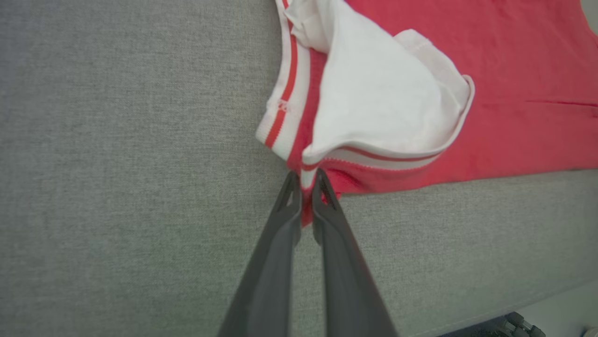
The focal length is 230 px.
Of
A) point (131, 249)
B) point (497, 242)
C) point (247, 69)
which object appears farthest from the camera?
point (497, 242)

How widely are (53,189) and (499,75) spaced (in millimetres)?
302

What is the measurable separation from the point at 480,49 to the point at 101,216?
280 millimetres

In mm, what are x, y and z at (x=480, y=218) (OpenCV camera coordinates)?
(129, 40, 158)

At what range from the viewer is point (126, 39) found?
0.393 ft

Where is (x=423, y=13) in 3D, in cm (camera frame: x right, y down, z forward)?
(9.7, -11.5, 17.3)

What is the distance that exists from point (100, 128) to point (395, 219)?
0.170 metres

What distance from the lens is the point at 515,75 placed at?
0.187m

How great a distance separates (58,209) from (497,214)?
10.45 inches

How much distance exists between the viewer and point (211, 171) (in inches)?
4.64

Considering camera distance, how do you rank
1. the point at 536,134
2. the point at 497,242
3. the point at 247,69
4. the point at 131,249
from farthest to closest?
the point at 536,134
the point at 497,242
the point at 247,69
the point at 131,249

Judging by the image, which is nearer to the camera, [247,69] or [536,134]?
[247,69]

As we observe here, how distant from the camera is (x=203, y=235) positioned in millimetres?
113

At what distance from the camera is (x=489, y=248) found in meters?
0.157

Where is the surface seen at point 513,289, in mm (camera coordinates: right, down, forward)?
(159, 96, 160)

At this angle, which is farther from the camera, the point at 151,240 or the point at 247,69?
the point at 247,69

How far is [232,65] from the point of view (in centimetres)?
13.1

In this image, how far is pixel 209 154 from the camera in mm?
119

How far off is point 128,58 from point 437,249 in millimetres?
214

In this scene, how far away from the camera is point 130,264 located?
0.341 ft

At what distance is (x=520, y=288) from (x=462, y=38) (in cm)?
19.9

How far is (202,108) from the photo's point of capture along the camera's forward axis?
0.401ft
